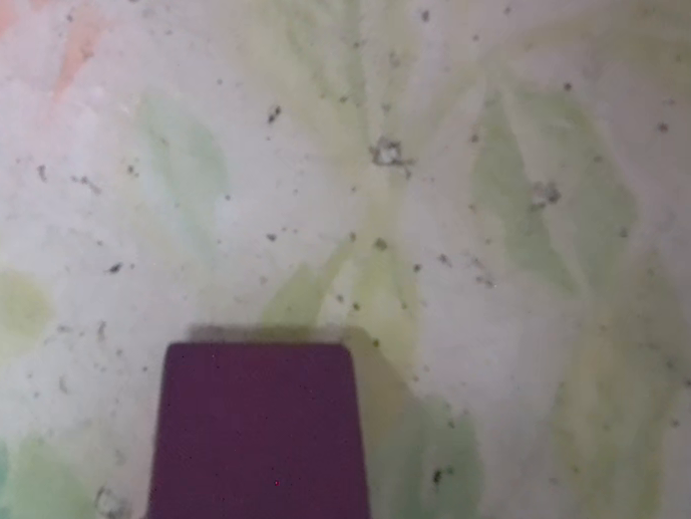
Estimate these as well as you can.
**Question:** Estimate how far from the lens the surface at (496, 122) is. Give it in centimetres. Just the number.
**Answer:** 11.3

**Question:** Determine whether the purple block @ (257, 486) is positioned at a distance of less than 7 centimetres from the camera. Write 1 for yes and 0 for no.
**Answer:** 0

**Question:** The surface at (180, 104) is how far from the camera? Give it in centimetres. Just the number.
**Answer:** 10.4

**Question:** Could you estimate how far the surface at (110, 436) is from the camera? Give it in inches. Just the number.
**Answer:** 4.3

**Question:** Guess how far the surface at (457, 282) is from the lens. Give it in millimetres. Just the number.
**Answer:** 115

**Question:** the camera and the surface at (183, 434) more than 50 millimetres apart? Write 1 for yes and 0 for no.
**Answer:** 1

